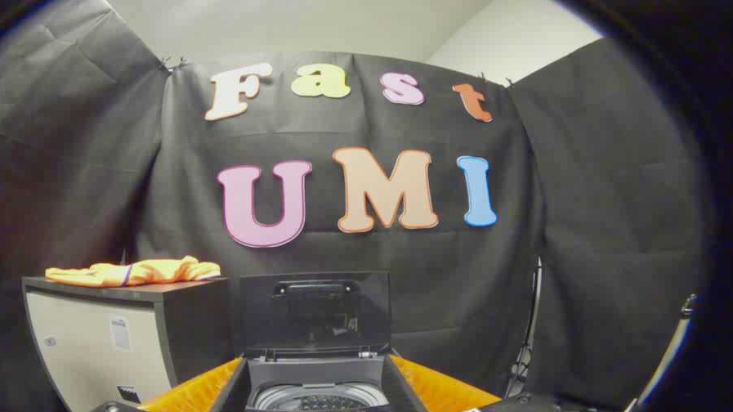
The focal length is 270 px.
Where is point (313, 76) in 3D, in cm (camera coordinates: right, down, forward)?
(-18.2, -61.6, 96.2)

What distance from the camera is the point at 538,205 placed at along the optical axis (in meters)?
1.038

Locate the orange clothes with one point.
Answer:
(132, 273)

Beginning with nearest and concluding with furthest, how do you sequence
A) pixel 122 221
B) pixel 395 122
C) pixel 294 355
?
pixel 294 355 → pixel 122 221 → pixel 395 122

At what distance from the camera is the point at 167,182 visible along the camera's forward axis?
0.739 metres

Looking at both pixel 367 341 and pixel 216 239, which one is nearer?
pixel 367 341

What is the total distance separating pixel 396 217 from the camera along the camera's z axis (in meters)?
0.858

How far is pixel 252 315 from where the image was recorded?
488 millimetres

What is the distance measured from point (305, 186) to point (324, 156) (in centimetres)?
13.5

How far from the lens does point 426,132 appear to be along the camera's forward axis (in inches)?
38.76

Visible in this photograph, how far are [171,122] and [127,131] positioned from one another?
0.627 feet

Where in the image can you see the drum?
(316, 397)

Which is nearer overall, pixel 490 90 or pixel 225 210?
pixel 225 210

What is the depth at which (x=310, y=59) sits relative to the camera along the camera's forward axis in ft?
3.281

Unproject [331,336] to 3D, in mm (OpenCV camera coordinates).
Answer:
(-69, 326, 519)

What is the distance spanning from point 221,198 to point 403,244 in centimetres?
60.9

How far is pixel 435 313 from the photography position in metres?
0.812

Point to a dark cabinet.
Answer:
(116, 339)

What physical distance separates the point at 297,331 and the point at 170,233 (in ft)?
1.889

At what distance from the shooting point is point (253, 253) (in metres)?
0.740
